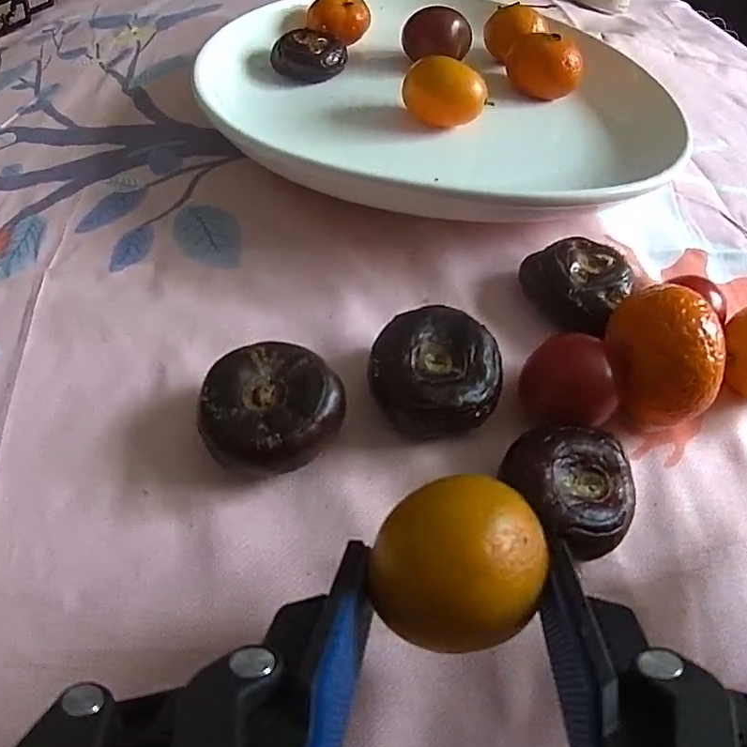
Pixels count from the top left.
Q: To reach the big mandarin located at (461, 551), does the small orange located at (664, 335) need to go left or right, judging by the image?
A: left
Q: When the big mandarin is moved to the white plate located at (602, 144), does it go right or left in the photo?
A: right
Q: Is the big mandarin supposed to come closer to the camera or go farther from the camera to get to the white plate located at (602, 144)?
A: farther
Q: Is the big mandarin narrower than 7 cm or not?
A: yes
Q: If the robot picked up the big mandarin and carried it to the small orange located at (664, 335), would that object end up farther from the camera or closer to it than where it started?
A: farther
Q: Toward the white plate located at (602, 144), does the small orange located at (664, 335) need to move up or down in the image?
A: up
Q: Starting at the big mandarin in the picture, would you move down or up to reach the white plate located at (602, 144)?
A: up
